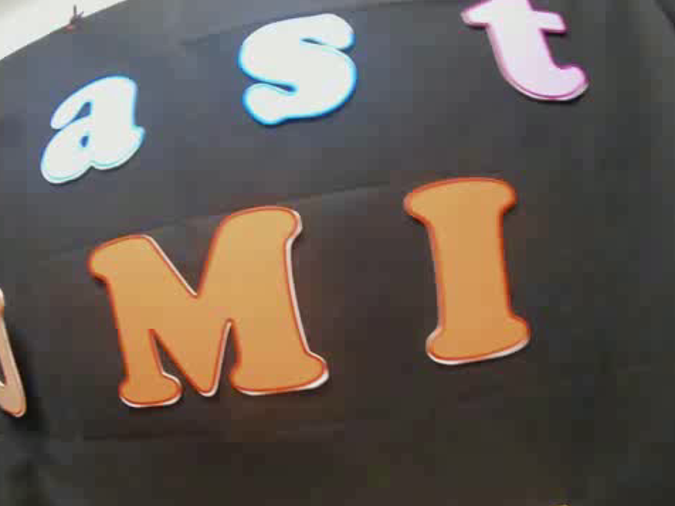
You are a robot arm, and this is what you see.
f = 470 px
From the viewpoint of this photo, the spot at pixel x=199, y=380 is 65.6 cm away.
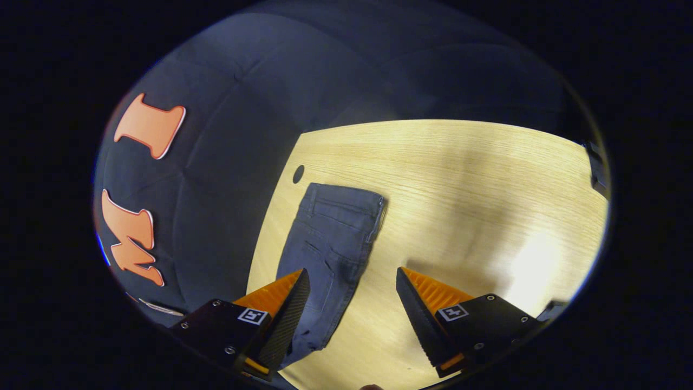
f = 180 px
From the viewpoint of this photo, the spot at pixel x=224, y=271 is 45.0 cm away.
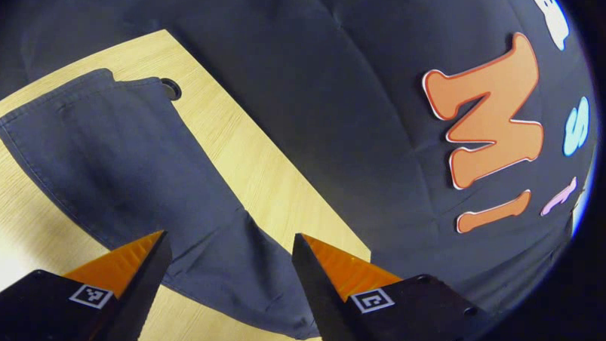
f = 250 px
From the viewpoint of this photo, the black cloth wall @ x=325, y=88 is 50.9 cm away.
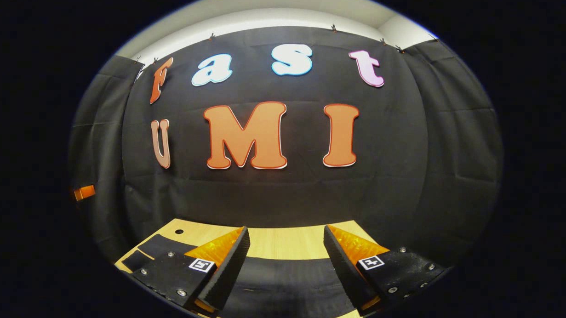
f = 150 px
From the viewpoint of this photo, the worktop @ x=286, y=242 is 55.7 cm away.
